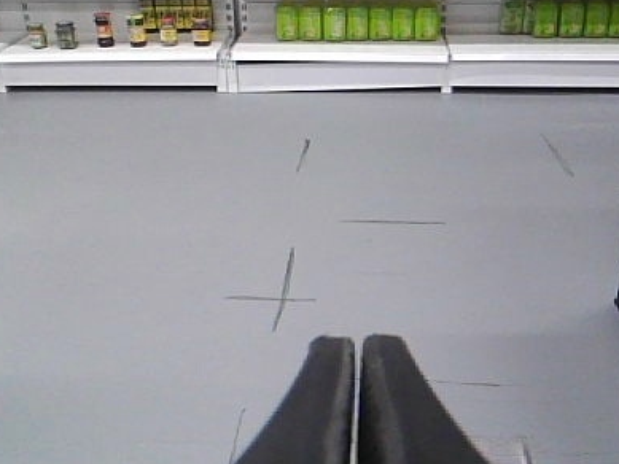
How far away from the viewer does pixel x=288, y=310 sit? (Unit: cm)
about 186.2 cm
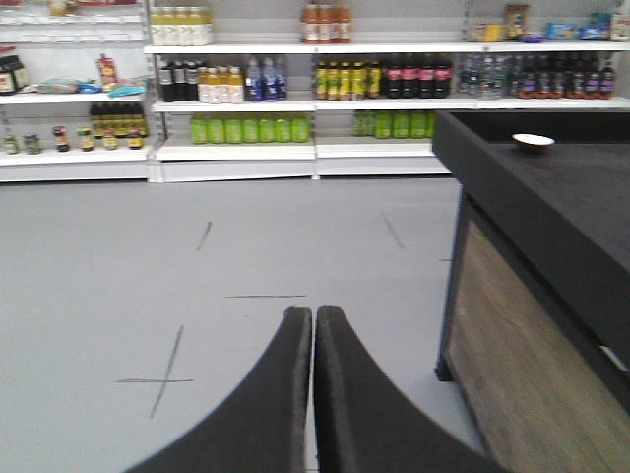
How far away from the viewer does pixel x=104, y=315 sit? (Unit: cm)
about 170.4 cm
